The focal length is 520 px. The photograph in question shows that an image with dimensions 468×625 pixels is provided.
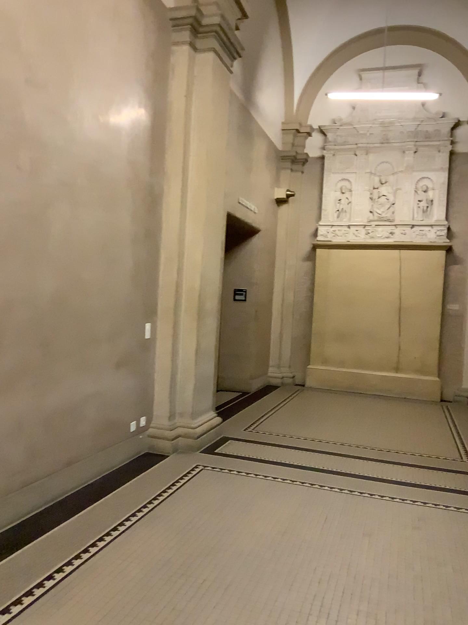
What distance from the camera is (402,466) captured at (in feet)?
15.5

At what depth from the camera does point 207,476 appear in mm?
4328

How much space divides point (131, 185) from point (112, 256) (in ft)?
2.33

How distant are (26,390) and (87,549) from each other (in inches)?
41.6

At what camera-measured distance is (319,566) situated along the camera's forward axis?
9.66 ft

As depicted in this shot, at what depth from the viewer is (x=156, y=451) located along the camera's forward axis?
4867mm

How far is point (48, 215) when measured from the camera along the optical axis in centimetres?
345

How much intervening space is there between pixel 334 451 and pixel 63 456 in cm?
253

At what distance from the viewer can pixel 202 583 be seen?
8.91 feet

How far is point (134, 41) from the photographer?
445 centimetres

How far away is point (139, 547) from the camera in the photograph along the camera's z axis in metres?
3.06

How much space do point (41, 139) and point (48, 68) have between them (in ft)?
1.53

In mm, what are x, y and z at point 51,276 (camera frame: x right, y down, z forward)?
(-1247, -236, 3520)

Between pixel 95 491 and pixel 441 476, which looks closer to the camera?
pixel 95 491

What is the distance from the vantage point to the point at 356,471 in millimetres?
4605

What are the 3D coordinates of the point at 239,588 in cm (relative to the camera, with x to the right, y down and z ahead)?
(2, 144, 269)

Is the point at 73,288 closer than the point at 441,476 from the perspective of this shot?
Yes

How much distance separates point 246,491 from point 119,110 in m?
3.23

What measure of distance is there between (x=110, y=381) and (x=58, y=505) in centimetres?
110

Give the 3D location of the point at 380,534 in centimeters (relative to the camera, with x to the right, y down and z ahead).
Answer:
(95, 146, 339)
